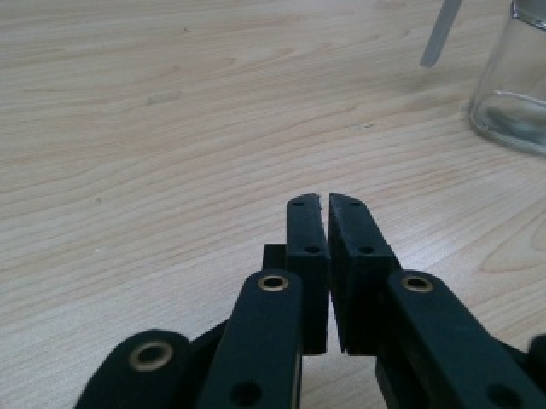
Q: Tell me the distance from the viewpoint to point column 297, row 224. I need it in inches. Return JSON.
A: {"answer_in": 3.8}
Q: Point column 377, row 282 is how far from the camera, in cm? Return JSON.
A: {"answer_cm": 7.9}
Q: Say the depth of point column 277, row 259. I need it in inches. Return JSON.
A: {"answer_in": 3.8}
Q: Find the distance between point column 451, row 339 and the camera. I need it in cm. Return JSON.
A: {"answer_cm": 5.6}
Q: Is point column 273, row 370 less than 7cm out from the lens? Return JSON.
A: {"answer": true}
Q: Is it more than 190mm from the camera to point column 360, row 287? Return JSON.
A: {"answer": false}
